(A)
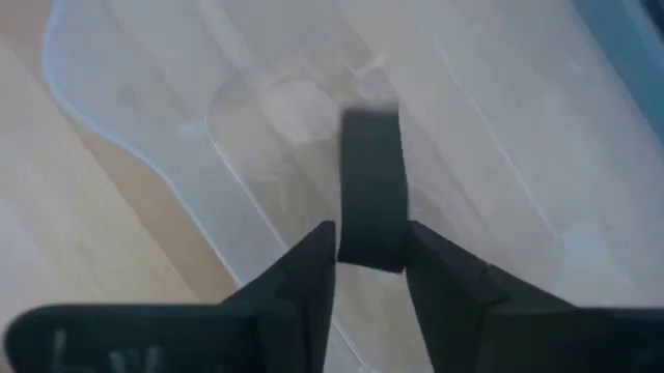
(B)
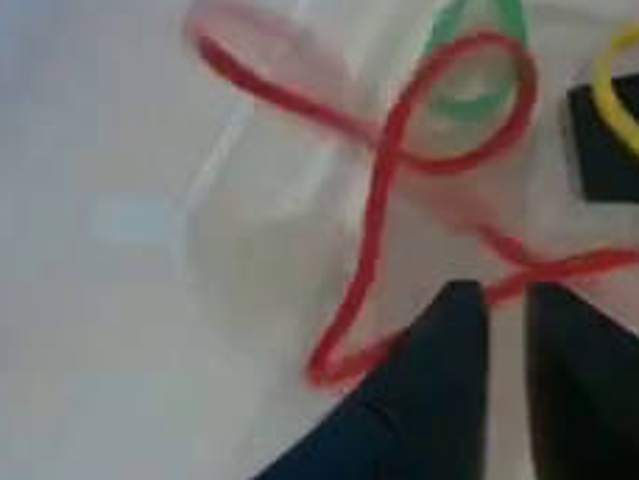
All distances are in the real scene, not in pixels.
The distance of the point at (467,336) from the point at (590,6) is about 3.7 inches.
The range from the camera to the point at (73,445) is 7.0 inches.
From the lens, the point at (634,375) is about 3.1 inches away.
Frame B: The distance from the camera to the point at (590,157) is 5.9 inches.
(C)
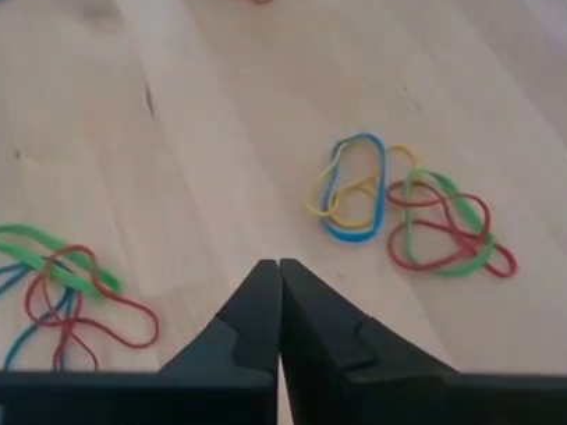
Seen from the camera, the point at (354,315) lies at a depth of 3.1 inches.
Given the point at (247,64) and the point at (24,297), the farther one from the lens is the point at (247,64).
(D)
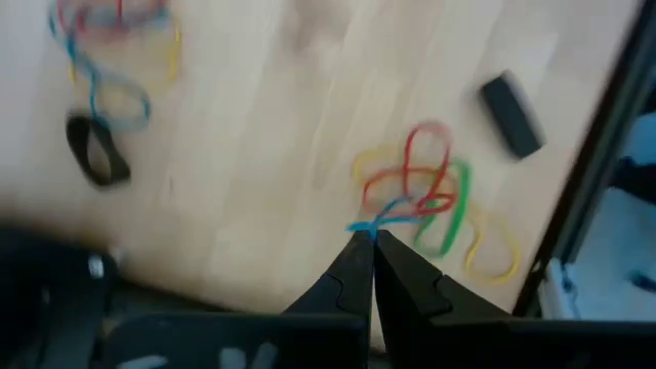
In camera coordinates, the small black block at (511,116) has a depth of 8.7 inches.
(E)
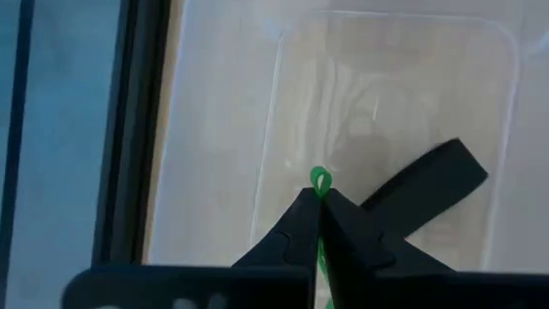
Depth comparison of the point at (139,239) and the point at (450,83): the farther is the point at (139,239).
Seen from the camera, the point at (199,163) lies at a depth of 7.3 inches.
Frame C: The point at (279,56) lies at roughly 12.5 inches from the camera.
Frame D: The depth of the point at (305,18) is 8.7 inches.
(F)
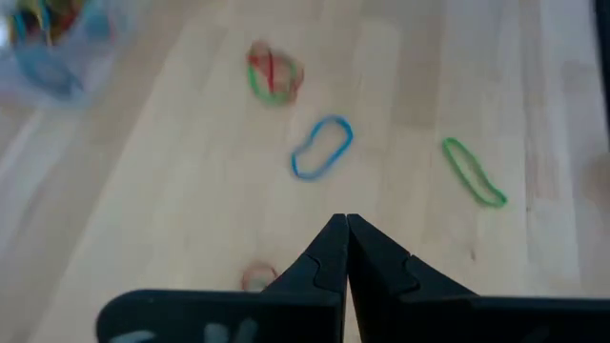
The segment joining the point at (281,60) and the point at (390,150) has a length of 5.8 inches.
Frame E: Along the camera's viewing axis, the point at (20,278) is 8.6 inches out.
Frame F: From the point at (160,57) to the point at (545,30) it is 17.6 inches.
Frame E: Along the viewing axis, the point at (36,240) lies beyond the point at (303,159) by 1.7 inches.
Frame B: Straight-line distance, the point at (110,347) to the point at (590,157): 3.8 inches.
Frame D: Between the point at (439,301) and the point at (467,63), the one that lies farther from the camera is the point at (467,63).
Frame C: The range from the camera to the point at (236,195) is 10.6 inches.
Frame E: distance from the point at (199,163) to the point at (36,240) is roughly 5.1 inches
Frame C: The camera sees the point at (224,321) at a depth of 2.8 inches.
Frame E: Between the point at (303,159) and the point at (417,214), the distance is 2.4 inches.
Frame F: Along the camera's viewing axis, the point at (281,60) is 12.8 inches out.
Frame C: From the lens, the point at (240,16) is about 13.0 inches away.
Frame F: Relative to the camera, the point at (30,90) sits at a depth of 11.5 inches.
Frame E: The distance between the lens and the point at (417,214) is 5.7 inches.
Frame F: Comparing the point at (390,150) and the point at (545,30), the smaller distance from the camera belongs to the point at (390,150).
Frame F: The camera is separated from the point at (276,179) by 11.0 inches.
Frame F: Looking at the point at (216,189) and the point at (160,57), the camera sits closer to the point at (216,189).
